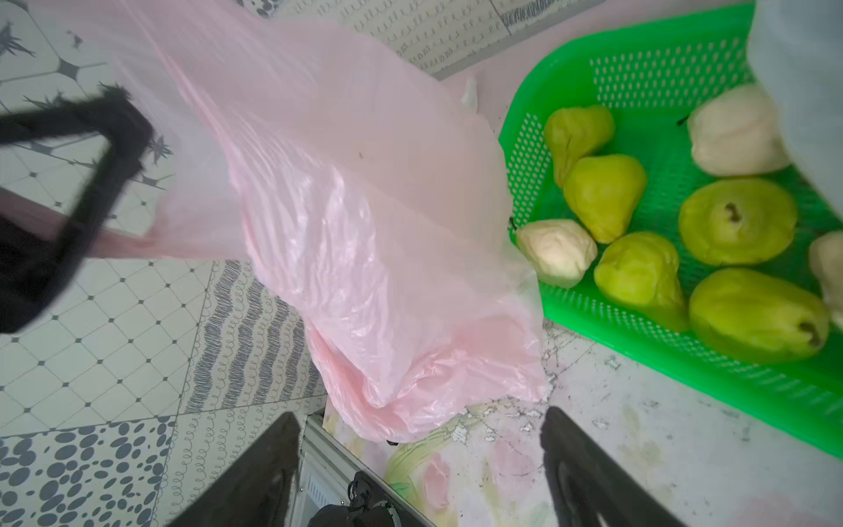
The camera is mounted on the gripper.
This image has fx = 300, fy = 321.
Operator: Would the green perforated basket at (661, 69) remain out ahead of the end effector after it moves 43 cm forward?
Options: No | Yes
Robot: No
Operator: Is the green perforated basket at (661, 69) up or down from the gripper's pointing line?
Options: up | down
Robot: up
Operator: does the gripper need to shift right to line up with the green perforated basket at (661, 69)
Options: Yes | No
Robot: Yes
